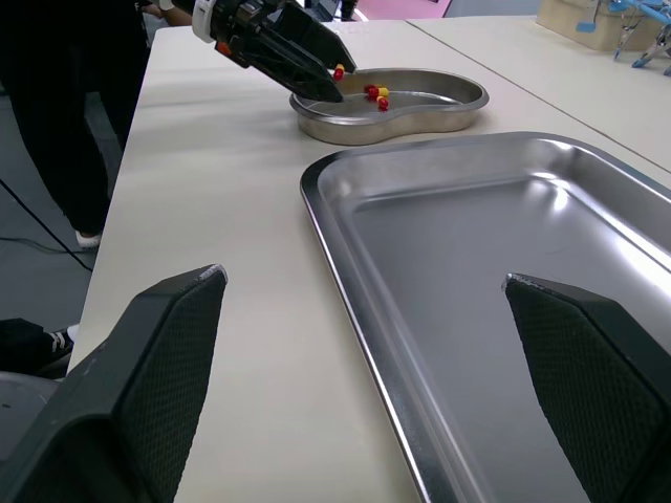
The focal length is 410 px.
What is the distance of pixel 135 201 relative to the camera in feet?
0.870

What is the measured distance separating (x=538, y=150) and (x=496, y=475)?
0.745ft

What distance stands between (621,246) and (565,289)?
191mm

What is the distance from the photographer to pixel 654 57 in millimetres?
508

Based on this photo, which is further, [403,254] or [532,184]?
[532,184]

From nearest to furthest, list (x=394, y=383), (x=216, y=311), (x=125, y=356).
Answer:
(x=125, y=356)
(x=216, y=311)
(x=394, y=383)

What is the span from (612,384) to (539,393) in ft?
0.078

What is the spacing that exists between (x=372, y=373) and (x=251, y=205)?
154 mm

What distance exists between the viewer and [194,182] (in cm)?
28.3

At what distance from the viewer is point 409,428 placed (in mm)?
128

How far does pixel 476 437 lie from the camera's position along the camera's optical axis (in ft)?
0.485

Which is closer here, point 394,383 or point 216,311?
point 216,311

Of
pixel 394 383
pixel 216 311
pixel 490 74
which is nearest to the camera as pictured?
pixel 216 311

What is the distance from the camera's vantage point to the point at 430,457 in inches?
4.78

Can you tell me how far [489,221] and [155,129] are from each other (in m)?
0.280

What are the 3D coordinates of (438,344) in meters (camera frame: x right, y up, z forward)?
(0.044, -0.039, 0.179)

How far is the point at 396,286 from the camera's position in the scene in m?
0.205

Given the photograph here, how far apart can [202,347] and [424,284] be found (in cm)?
14.2

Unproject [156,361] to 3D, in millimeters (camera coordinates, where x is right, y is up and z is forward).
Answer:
(-28, -16, 64)

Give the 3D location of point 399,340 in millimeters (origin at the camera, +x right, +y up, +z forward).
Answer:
(27, -37, 178)

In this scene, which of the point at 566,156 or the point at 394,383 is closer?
the point at 394,383

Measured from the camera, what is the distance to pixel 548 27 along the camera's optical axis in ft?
2.109

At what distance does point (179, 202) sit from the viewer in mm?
264
